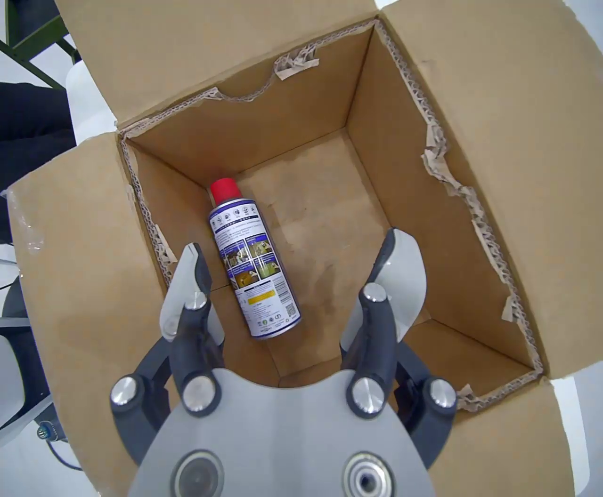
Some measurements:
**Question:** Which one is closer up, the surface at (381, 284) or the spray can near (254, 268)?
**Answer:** The surface at (381, 284).

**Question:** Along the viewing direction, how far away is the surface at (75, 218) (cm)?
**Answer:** Approximately 16.4 centimetres.

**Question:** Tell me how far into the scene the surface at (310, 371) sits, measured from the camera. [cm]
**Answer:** Approximately 28.9 centimetres.

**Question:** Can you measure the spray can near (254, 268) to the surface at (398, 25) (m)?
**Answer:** Approximately 0.247 metres.

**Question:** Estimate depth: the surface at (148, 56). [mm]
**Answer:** Approximately 157 millimetres.

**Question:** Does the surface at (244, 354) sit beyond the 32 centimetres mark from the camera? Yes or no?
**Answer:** No.

